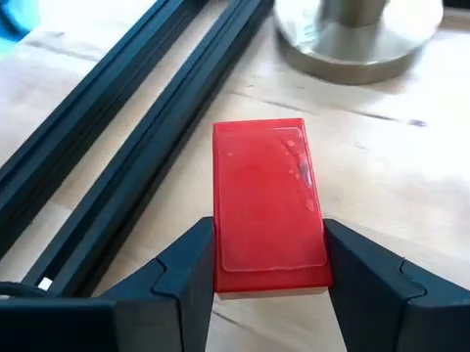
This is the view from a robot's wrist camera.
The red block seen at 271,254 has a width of 3.3cm.
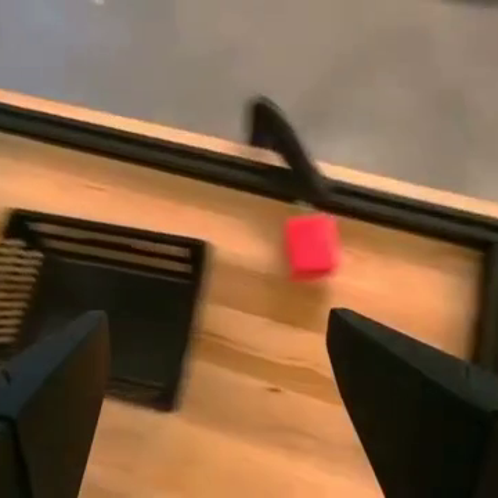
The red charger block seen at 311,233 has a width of 3.7cm.
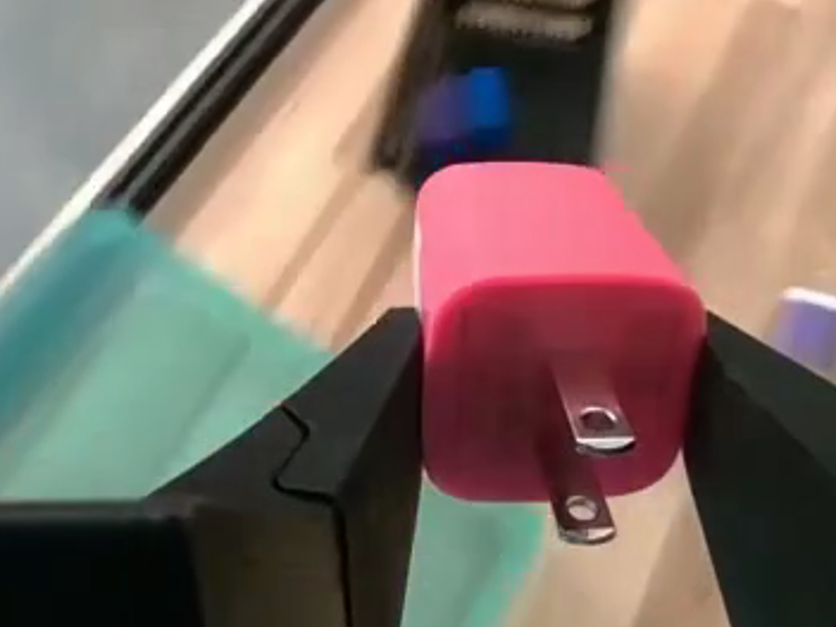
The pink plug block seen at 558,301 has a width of 3.2cm.
